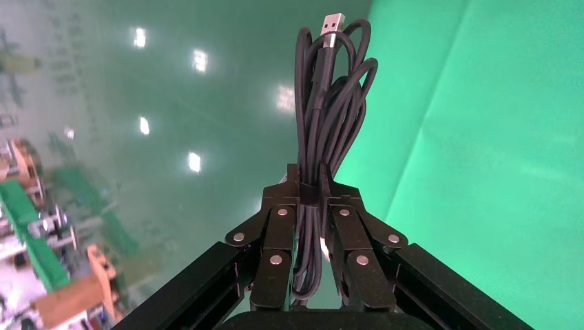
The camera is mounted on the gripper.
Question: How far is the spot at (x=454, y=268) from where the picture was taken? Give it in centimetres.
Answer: 42.5 centimetres

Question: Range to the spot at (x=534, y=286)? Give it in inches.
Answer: 14.6 inches

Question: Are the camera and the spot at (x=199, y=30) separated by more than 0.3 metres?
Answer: yes

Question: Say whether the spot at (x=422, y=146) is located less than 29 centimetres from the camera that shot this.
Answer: no

